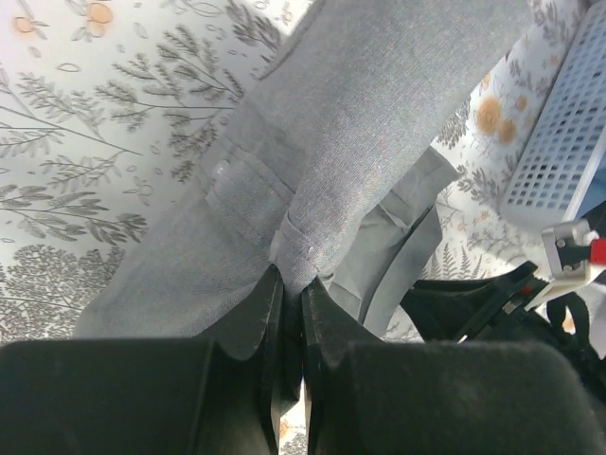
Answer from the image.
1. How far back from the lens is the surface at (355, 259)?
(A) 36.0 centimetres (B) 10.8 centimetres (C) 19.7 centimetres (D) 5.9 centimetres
A
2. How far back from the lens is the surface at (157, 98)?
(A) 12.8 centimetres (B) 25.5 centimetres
B
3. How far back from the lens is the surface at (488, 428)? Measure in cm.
2.9 centimetres
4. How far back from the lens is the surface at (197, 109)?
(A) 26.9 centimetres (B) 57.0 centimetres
A
